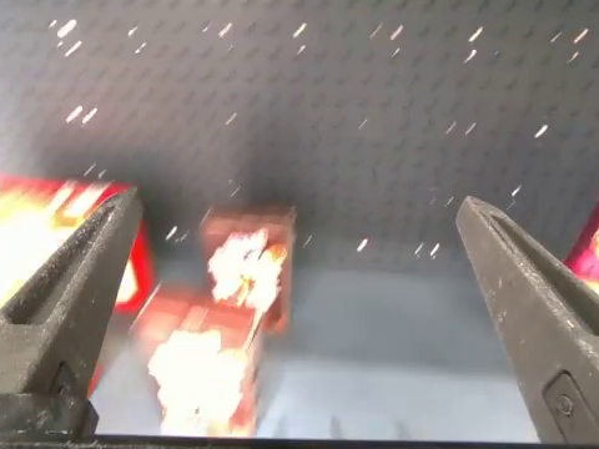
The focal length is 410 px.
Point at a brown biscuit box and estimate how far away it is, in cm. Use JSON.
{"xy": [246, 235], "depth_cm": 41.3}
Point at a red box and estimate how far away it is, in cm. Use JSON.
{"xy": [196, 334], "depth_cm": 33.3}
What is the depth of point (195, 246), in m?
0.583
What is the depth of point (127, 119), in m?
0.500
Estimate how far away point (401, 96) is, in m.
0.429
